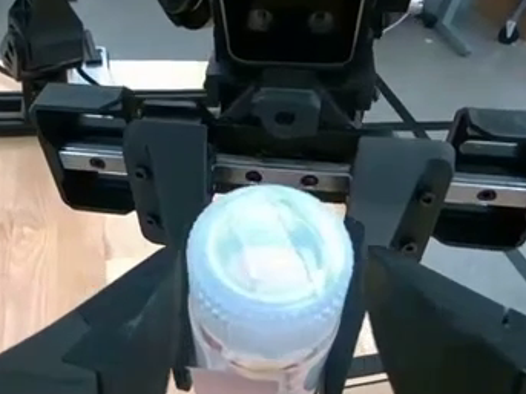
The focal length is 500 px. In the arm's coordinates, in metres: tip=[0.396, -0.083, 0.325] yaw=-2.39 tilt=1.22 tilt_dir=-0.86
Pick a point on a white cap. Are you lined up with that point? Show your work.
White cap: at (270, 252)
Where the gripper would land if lowered vertically: (271, 265)
Offset right in the image ≈ -0.004 m
Offset up in the image ≈ -0.009 m (measured parallel to the ground, though from here the point appears above the landing spot)
Image right, in the arm's axes = (cos(yaw), sin(yaw)) = (cos(-2.39), sin(-2.39)) = (-0.731, -0.683)
Image up, in the arm's axes = (-sin(yaw), cos(yaw)) = (0.683, -0.731)
Move = offset right · image right + offset up · image up = -0.004 · (-0.731, -0.683) + (-0.009) · (0.683, -0.731) = (-0.003, 0.009) m
Target = tip + move = (0.396, -0.083) + (-0.003, 0.009) = (0.393, -0.074) m
Length of the move = √((-0.003)² + 0.009²) = 0.009 m
Lined up (within 0.02 m)? 0.009 < 0.02, so yes
